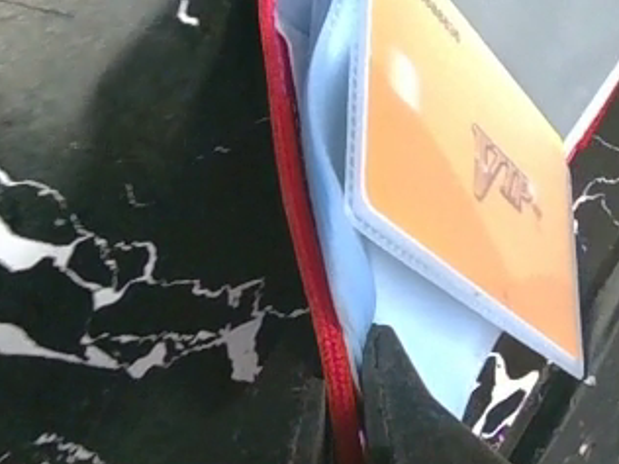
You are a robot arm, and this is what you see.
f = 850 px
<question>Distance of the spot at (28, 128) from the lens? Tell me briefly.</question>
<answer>The depth of the spot at (28, 128) is 0.129 m.</answer>
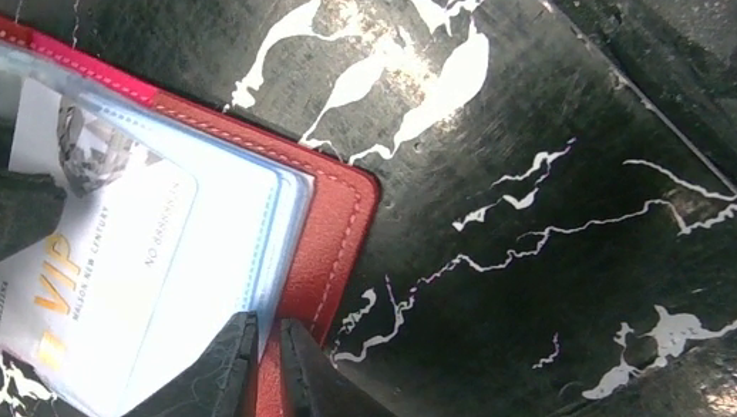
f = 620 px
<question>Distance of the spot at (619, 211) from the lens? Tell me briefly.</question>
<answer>The depth of the spot at (619, 211) is 0.122 m.</answer>
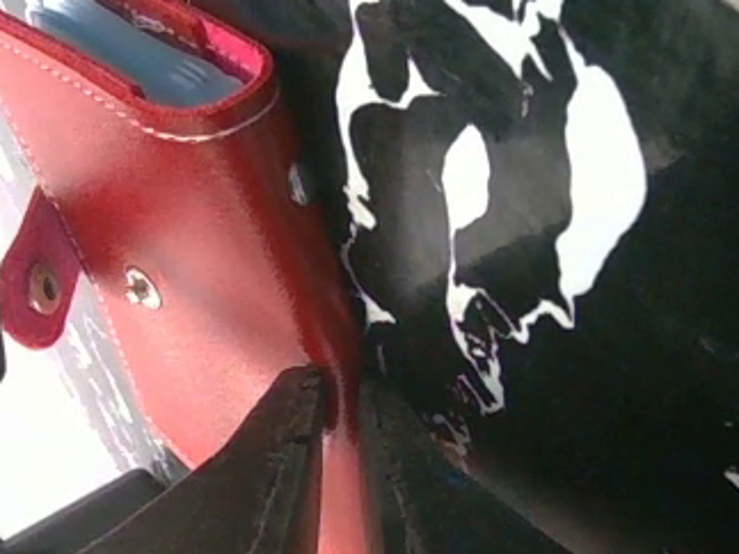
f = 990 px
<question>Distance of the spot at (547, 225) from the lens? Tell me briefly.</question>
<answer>The depth of the spot at (547, 225) is 0.089 m.</answer>
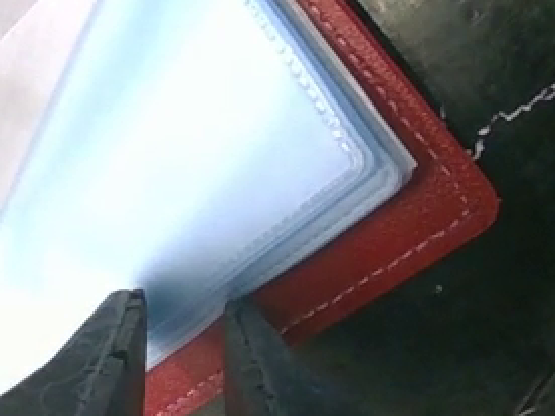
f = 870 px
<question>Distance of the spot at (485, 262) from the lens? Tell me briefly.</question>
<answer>The depth of the spot at (485, 262) is 0.136 m.</answer>
